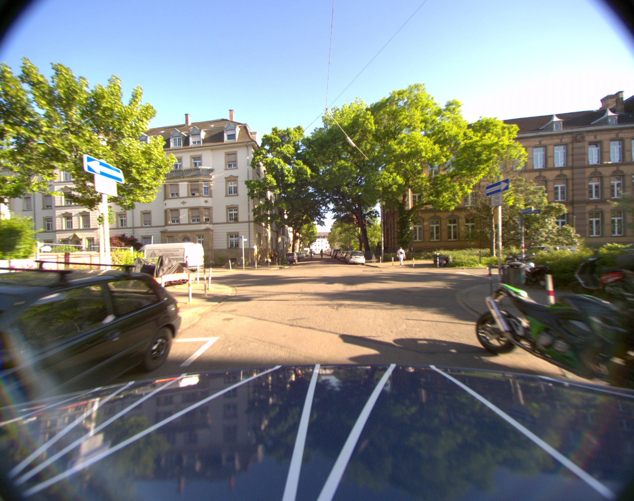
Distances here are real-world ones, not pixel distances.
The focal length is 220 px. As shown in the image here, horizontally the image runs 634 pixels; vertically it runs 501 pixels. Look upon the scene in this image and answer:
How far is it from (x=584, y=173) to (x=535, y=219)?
40.3 ft

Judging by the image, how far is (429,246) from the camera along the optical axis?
30193 mm

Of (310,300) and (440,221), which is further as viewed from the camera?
(440,221)

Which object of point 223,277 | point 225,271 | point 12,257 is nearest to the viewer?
point 12,257

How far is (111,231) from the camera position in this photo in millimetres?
28948

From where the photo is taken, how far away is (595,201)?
26.9 metres

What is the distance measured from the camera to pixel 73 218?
2904cm

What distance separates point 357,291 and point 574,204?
35880mm

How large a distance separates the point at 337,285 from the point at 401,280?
341 centimetres

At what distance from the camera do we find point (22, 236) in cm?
554

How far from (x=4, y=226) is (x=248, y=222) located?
20.8 m

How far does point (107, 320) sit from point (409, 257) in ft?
82.7

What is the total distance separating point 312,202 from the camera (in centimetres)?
2419

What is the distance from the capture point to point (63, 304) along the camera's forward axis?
6.76 ft

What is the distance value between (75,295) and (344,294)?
22.6 feet

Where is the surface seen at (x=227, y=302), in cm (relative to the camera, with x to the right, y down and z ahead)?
(-324, 176, 791)

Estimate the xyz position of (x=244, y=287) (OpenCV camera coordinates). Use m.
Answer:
(-3.59, 1.67, 10.80)

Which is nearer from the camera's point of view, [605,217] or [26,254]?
[26,254]

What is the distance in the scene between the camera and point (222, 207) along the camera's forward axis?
26319 mm

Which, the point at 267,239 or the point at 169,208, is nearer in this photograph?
the point at 169,208

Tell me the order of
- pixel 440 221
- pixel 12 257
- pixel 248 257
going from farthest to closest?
pixel 440 221, pixel 248 257, pixel 12 257

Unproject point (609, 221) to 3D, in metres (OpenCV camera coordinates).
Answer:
(35.04, -3.82, 26.80)

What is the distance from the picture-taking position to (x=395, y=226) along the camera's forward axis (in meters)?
33.1
